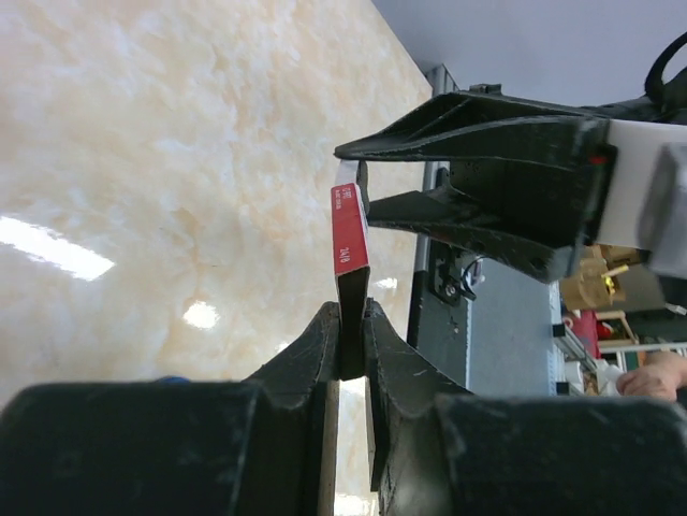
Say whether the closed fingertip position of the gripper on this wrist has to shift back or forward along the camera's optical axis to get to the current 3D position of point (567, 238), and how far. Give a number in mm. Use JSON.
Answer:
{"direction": "forward", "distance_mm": 53}

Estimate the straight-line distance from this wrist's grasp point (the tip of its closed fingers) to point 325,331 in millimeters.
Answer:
38

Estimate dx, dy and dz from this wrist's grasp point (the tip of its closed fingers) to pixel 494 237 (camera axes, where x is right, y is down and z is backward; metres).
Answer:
(0.074, -0.030, -0.068)

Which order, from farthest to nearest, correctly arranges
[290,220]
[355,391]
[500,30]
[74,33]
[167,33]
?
[500,30], [355,391], [290,220], [167,33], [74,33]

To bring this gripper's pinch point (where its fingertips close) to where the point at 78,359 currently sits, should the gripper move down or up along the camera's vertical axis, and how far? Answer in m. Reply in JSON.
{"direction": "down", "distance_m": 0.034}

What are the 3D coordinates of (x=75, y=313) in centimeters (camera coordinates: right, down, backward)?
(-14.6, 2.9, -22.1)

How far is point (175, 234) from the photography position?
0.275 metres

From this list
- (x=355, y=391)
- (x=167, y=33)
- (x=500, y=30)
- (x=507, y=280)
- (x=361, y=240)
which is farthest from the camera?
(x=507, y=280)

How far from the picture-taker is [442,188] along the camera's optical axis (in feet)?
0.886

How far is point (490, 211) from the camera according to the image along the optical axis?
237mm

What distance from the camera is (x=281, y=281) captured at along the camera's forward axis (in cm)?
33.9

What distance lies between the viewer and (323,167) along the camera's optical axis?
40.8 cm

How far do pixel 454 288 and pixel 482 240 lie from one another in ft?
1.086

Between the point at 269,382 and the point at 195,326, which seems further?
the point at 195,326

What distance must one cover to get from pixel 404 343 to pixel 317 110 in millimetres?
362

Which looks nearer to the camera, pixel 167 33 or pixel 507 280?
pixel 167 33

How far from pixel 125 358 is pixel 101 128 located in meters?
0.138

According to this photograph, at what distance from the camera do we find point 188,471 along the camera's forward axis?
3.0cm

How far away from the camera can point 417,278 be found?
0.513 m

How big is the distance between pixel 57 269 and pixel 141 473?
234 millimetres

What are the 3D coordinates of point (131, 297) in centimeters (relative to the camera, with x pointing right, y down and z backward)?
(-12.8, 2.3, -24.6)

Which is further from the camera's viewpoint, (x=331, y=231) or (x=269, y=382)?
(x=331, y=231)

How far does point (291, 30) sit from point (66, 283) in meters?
0.319

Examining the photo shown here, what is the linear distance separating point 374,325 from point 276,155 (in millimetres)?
277

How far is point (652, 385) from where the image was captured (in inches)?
27.35

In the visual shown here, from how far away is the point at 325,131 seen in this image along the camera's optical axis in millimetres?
423

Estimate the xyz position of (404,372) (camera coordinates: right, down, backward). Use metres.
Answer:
(0.011, 0.023, -0.084)
